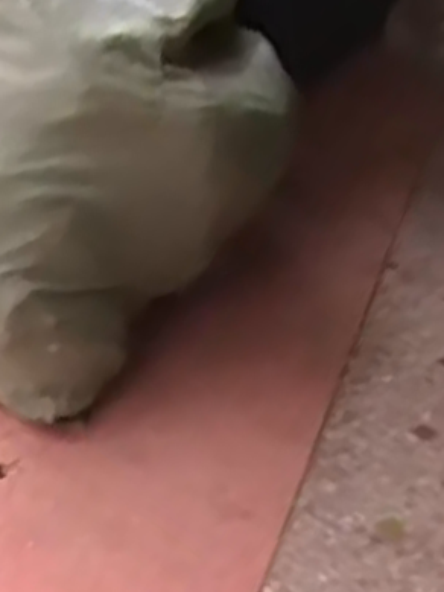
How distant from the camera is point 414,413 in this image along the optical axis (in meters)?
1.379

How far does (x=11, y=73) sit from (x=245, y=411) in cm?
46.6

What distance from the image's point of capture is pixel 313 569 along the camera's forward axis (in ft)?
3.793

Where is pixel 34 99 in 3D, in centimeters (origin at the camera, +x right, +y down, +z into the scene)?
(-17.2, -17.8, 106.2)

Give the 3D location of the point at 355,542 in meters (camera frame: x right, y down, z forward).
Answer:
(0.140, 0.259, 1.201)

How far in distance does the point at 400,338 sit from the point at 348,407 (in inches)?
6.26

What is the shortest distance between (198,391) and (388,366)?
27.1cm

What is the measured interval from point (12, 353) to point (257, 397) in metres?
0.315

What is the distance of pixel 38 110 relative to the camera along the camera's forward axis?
3.497 feet

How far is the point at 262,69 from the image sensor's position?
1.212 meters

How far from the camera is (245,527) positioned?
3.928ft

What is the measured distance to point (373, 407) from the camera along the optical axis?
136.2cm

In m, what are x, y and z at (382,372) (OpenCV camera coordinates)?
(0.195, 0.093, 1.410)

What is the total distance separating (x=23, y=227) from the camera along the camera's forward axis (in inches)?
43.41

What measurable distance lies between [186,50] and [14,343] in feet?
1.207

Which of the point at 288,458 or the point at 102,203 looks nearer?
the point at 102,203

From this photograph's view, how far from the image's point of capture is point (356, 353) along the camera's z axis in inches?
56.85

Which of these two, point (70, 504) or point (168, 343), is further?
point (168, 343)

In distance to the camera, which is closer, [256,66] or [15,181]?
[15,181]

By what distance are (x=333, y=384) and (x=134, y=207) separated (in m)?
0.374

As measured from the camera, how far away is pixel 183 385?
1.276m
